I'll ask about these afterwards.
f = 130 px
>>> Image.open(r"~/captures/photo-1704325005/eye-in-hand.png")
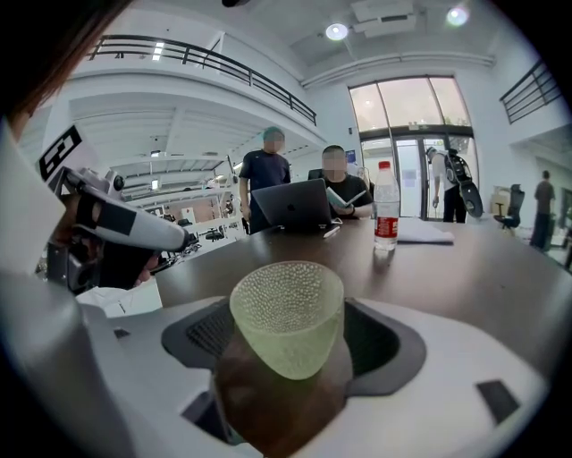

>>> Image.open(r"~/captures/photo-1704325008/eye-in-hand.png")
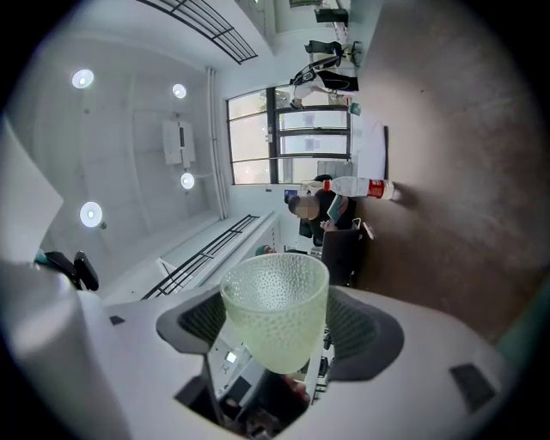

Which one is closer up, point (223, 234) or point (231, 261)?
point (231, 261)
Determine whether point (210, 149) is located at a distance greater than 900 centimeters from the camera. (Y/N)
N.
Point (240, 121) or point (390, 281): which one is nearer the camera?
point (390, 281)
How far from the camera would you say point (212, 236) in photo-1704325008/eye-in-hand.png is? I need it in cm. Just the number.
401.0
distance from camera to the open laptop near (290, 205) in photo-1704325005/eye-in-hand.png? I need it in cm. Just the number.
54.5
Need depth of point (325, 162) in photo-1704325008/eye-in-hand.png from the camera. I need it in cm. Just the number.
381.5
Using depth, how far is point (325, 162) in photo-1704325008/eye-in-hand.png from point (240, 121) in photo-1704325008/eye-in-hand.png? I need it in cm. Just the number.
358.4
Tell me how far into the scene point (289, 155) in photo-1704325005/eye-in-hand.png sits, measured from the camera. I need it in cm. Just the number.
450.5
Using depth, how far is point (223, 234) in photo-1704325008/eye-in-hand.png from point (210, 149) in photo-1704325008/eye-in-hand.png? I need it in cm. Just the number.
320.1
